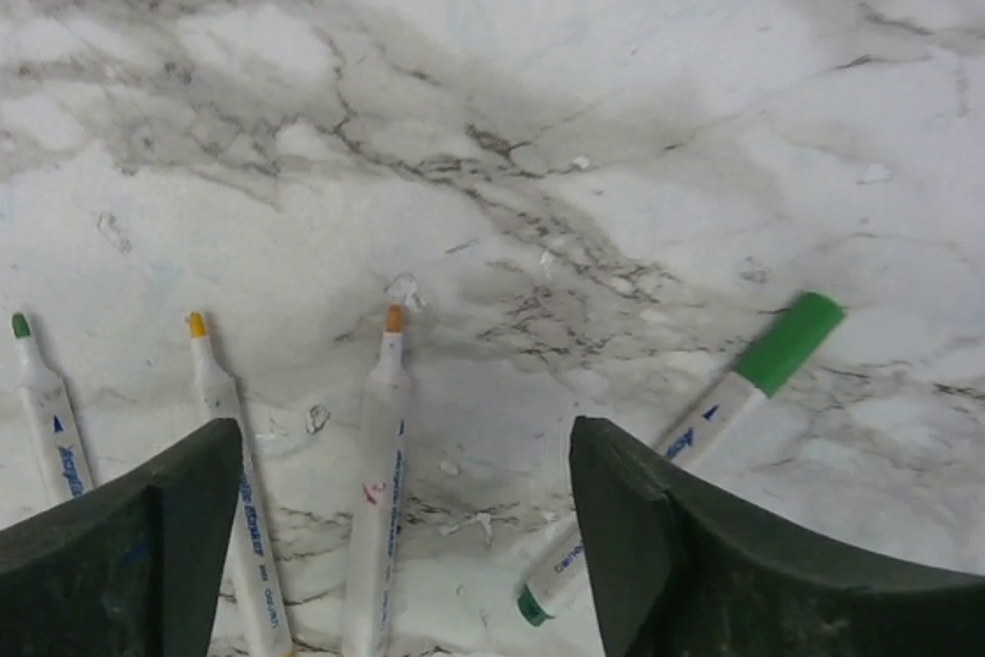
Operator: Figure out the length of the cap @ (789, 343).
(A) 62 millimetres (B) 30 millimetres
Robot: (B)
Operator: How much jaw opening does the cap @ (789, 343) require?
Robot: 12 millimetres
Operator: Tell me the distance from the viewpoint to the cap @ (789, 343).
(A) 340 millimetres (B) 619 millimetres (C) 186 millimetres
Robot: (C)
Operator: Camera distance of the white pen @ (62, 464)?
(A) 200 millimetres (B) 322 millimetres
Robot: (A)
